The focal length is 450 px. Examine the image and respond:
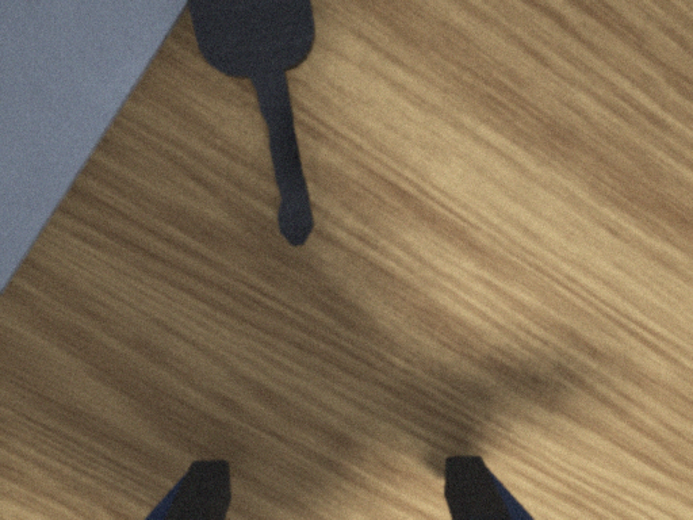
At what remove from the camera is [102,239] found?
0.09 m

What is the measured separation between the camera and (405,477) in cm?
10.1

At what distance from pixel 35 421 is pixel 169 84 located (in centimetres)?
7.6

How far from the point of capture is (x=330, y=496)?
0.10 metres

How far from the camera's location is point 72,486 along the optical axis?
10.1cm

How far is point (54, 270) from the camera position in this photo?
0.09m

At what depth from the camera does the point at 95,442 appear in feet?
0.32

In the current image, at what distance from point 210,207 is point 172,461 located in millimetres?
57

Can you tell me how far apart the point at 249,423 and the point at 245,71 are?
7.0 cm

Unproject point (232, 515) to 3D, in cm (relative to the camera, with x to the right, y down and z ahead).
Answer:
(-2.6, 5.8, 10.3)

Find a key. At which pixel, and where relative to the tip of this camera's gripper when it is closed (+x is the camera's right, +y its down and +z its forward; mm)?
(264, 58), offset (-12, -79, -20)

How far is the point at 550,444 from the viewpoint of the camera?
9.9 cm

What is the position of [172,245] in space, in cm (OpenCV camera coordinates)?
(-3.4, -0.3, 8.8)

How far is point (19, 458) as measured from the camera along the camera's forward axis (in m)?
0.10

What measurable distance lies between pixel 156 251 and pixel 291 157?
33 mm
